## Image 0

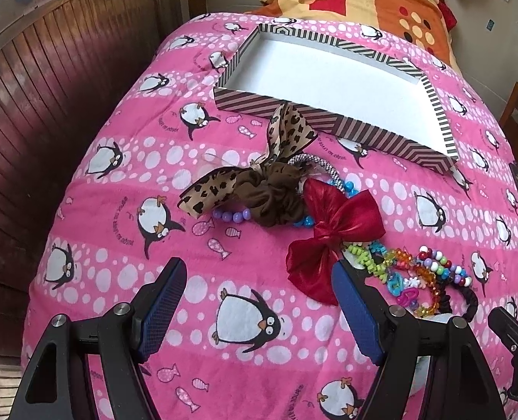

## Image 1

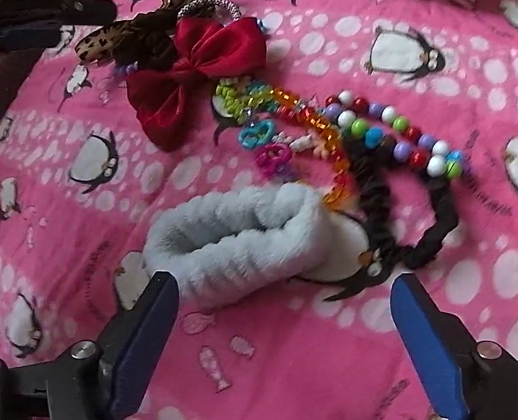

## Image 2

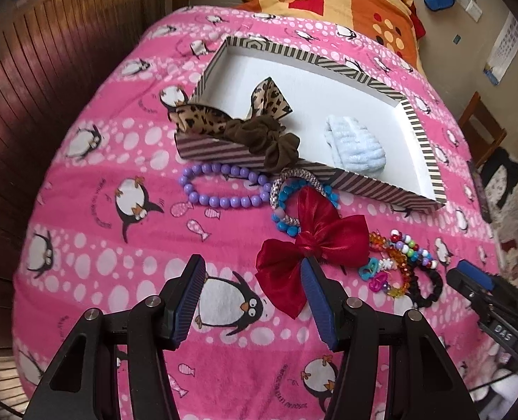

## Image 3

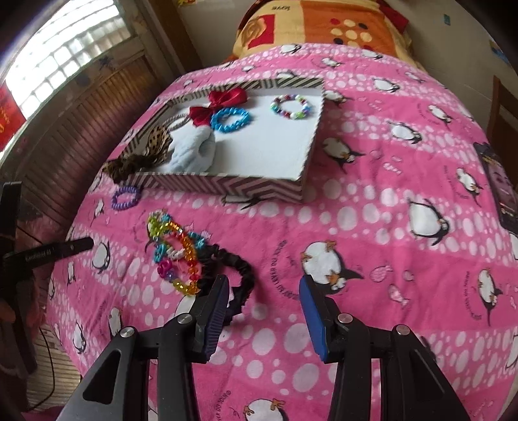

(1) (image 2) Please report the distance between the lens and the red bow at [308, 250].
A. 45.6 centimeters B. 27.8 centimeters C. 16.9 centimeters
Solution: C.
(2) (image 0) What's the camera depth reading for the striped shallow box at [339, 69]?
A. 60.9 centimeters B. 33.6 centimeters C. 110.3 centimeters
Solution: B.
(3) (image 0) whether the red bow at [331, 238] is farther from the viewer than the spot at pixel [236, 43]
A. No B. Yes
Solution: A.
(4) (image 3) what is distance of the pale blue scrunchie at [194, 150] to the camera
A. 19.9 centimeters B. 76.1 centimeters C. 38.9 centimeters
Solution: A.
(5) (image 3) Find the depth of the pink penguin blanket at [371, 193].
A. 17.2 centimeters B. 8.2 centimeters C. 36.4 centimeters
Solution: A.
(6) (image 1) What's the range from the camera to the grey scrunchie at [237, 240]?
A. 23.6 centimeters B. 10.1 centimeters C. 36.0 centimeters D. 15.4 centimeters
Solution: D.
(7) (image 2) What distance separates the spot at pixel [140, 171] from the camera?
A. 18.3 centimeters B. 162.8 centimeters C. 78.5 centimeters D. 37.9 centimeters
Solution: A.
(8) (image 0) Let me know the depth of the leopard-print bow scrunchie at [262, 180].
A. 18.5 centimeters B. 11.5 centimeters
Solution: A.
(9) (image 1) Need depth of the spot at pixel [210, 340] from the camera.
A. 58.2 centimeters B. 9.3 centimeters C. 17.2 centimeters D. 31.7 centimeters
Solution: C.
